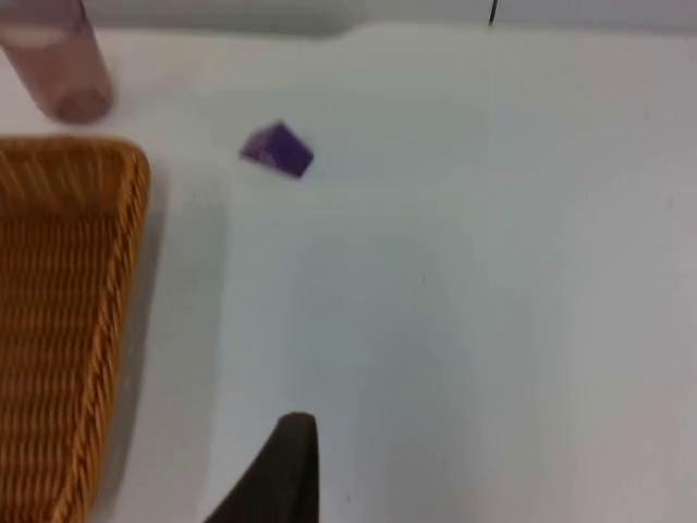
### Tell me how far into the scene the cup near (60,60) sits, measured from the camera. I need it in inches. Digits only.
20

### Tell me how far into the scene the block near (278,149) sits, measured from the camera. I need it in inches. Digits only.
21

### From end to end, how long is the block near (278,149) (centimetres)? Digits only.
6

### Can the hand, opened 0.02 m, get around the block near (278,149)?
no

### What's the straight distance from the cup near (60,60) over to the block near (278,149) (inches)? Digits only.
7

